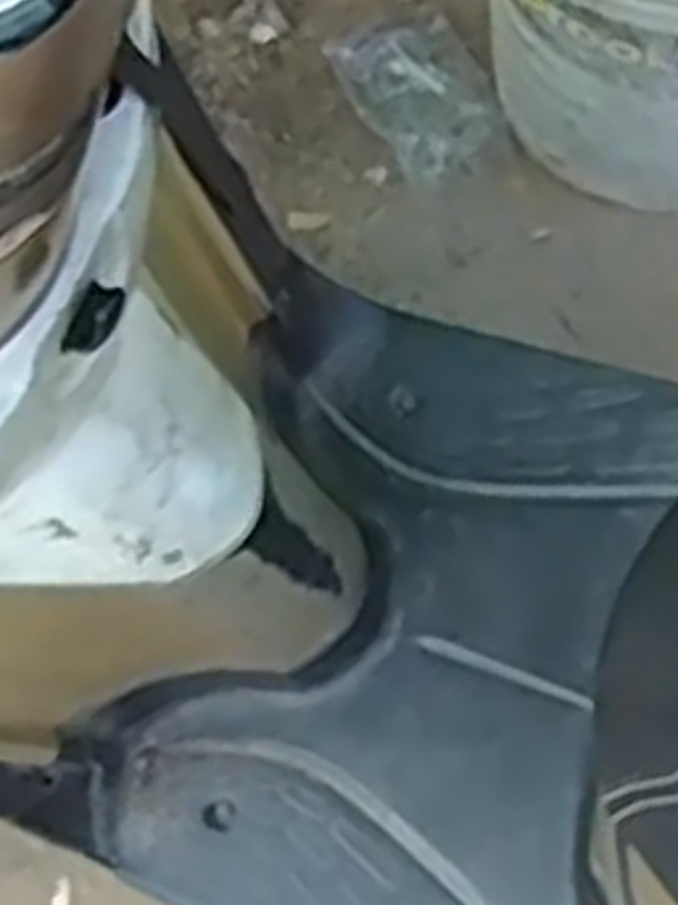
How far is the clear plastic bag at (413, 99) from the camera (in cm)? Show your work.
Endpoints: (385, 23), (461, 173)
True span ≈ 14.0 cm
Span in pixels = √((461 - 385)² + (173 - 23)²) = 168 px
Focal length ≈ 1600 px
Depth = focal length · true span / span in pixels = 1600 · 14.0 / 168 = 133.3 cm
